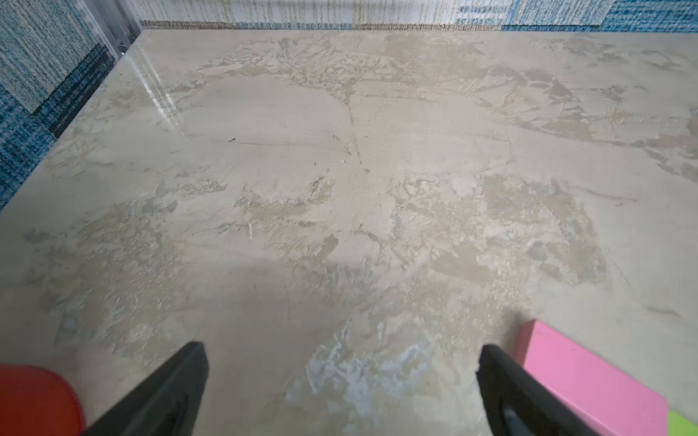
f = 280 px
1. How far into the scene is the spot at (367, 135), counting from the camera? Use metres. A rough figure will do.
Depth: 0.23 metres.
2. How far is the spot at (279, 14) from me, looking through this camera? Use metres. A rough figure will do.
The camera is 0.34 metres from the spot at (279, 14).
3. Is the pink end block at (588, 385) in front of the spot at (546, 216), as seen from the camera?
yep
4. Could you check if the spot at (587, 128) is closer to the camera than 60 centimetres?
yep
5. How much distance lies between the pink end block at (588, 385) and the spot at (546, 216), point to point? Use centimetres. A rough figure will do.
Approximately 10 centimetres.
